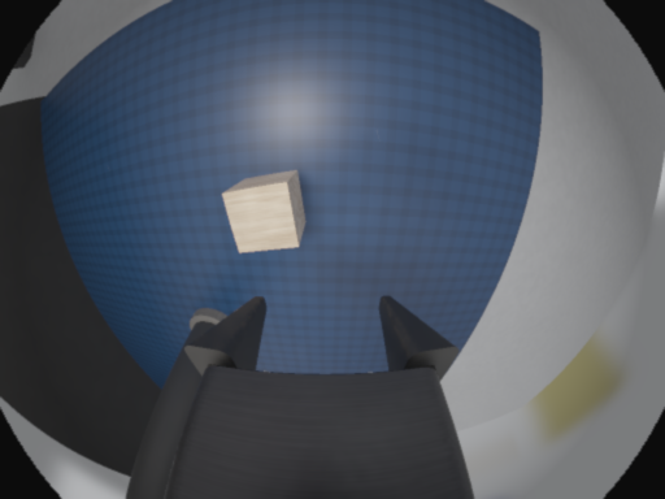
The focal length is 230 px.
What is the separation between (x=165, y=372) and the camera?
460 millimetres

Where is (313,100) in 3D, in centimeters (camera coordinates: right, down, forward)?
(-1.8, -14.1, 18.5)

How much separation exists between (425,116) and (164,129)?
28.6 cm

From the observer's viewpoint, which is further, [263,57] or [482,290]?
[482,290]

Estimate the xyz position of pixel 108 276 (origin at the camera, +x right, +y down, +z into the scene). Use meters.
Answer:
(-0.442, 0.052, 0.294)

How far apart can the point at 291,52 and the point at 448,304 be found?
1.247 ft

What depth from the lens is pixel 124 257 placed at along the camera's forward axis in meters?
0.272

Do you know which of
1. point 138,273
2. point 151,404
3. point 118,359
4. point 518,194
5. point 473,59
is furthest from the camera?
point 151,404

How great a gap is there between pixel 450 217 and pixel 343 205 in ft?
0.417

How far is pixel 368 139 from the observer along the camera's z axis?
204 millimetres

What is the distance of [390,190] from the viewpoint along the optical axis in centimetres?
22.9

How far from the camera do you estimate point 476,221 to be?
0.245 m

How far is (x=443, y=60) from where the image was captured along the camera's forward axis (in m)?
0.156

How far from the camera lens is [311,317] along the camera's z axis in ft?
1.049

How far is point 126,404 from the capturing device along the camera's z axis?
0.361 metres

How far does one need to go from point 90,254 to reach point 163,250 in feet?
0.781

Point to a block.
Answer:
(266,212)
